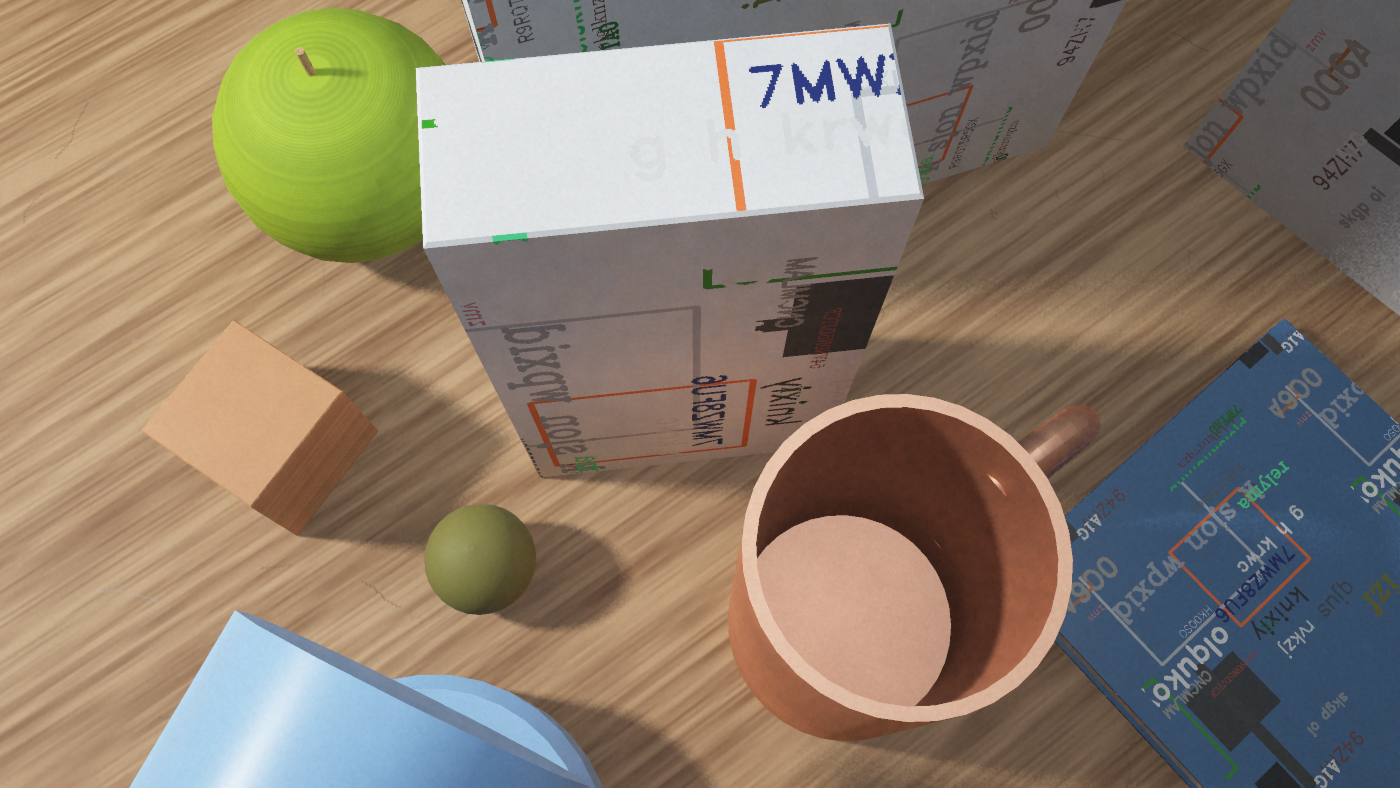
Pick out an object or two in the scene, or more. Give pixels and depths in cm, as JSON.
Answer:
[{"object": "box", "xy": [669, 235], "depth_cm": 21.6}, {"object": "block", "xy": [262, 427], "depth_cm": 33.1}]

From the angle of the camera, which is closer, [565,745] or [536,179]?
[536,179]

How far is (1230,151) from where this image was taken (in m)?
0.39

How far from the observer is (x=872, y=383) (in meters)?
0.38

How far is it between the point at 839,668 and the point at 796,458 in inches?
4.21

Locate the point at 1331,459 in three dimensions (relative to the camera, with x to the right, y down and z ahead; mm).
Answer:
(193, 20, 360)

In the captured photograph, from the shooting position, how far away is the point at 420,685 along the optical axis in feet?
1.03

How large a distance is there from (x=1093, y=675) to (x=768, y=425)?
122 millimetres

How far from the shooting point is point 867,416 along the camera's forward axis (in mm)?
261

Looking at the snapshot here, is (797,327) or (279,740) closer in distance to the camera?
(279,740)

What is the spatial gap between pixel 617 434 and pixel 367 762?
15.5cm

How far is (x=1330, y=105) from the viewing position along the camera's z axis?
34.5cm

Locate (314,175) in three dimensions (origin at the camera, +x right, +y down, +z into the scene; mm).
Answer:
(-108, -61, 332)

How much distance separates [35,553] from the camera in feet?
1.18

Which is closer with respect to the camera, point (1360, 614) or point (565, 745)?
point (565, 745)

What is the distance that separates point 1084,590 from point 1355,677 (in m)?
0.08

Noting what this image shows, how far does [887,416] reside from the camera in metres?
0.26

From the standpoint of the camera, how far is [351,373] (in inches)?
14.89
